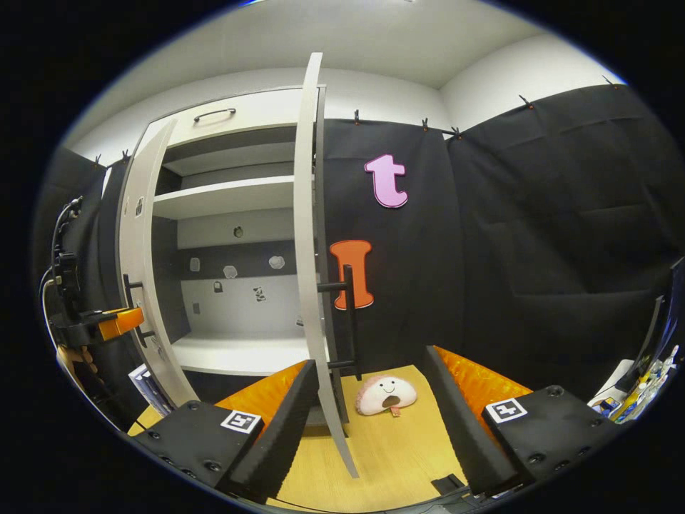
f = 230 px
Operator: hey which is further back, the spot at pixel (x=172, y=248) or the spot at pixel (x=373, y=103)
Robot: the spot at pixel (x=373, y=103)
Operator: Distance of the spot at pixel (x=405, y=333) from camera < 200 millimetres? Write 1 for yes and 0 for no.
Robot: 0
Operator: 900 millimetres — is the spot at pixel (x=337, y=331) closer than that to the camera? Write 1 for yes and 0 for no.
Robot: 1
